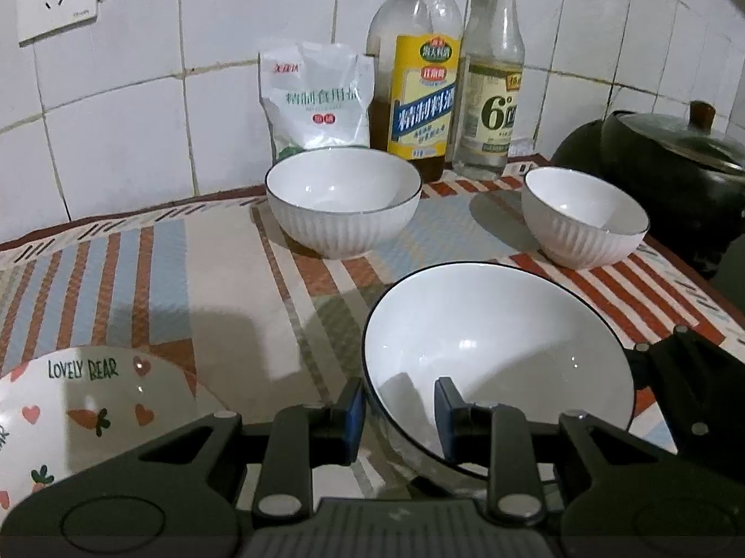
Would you say the mid bowl @ (x=343, y=201) is wider than 30 cm? Yes or no? No.
Camera directions only: what left/right, up/down and forward/back move takes the bear plate @ (x=64, y=418) to the pot @ (x=683, y=167)? (in cm) Right by 50.7 cm / up by 21.1 cm / forward by 22.7 cm.
From the camera's view, to reach the pot @ (x=683, y=167), which way must the striped cloth @ (x=216, y=282) travel horizontally? Right.
To bring the bottles to the striped cloth @ (x=216, y=282), should the robot move it toward the left or the right side of the image? Left.
For moving the striped cloth @ (x=216, y=282) to the bottles, state the direction in the image: up or down. Up.
Moving the mid bowl @ (x=343, y=201) toward the bear plate @ (x=64, y=418): is that a move to the left or to the right in this view? Left.
Up or down in the image: which way must the mid bowl @ (x=343, y=201) move to reach the bottles? Up.
